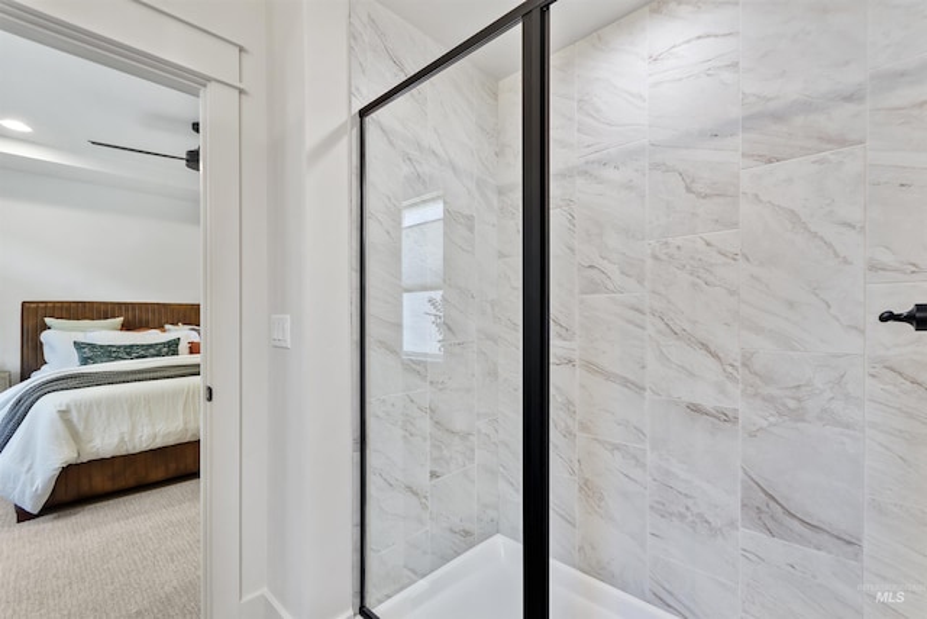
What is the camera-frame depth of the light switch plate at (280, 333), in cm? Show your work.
Edges: (280, 314), (281, 348)
True size parallel to the image plane ~ 11.6 cm
Apparent size = sqrt((281 - 280)**2 + (348 - 314)**2) = 34 px
Focal length ~ 420 px
Distance from the camera = focal length * true size / apparent size = 420 * 11.6 / 34 = 143.3 cm
